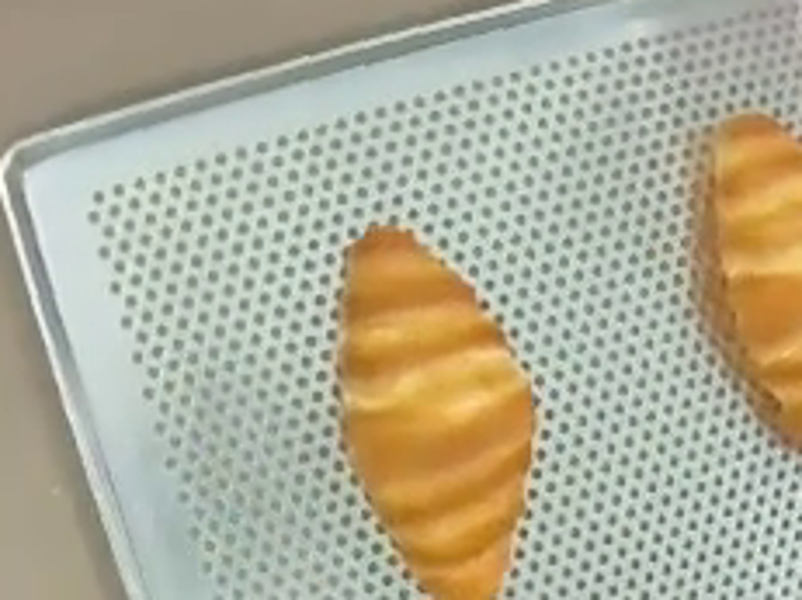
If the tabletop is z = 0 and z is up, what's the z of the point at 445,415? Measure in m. 0.049
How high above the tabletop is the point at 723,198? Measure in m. 0.024
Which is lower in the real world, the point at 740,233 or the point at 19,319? point at 19,319
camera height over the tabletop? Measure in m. 0.482
